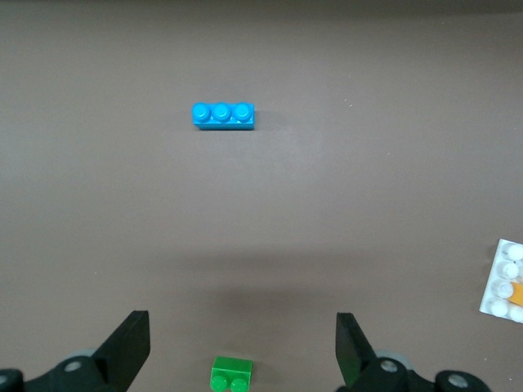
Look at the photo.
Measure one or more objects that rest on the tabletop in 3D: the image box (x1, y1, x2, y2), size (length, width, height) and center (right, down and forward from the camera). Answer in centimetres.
1. blue toy brick: [192, 102, 255, 130]; [9.3, 3.6, 4.8]; [-5.7, -12.4, 50.5] cm

